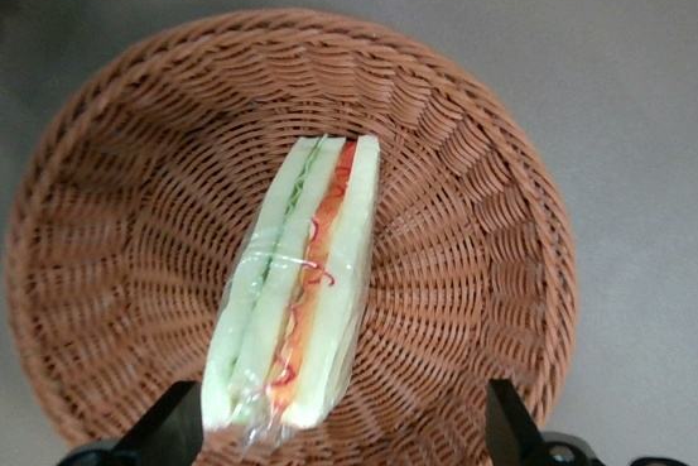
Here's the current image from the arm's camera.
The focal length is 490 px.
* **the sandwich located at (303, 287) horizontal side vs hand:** left
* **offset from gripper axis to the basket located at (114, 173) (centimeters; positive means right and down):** [-14.6, -6.5]
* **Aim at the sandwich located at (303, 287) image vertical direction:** up
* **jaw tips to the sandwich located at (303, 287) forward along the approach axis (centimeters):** 4.7
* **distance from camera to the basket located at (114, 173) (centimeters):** 26.3
